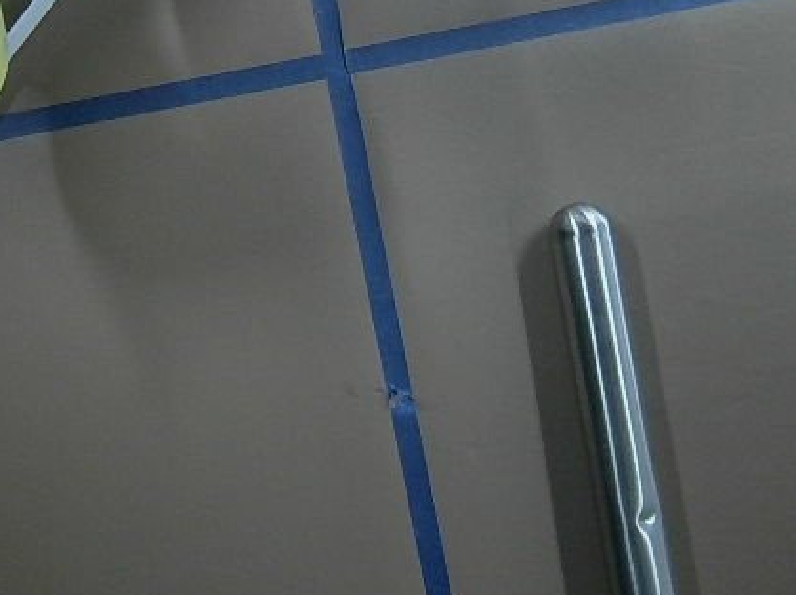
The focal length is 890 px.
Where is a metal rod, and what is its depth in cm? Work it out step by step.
Location: (588, 273)
Edges: (594, 435), (643, 426)
Size in the image = √((643 - 594)² + (435 - 426)²) = 50 px
True size ≈ 1.8 cm
Distance = focal length × true size / size in the image = 890 × 1.8 / 50 = 32.0 cm
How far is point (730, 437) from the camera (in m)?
0.347
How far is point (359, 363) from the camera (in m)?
0.346
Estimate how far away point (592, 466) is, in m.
0.336
